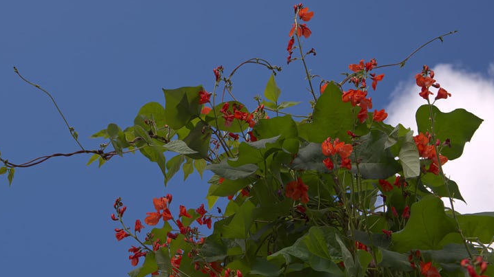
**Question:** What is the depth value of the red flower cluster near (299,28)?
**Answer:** 1.4 m.

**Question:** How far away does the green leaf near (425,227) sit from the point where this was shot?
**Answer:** 1.2 m.

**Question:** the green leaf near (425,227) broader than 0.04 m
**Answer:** Yes.

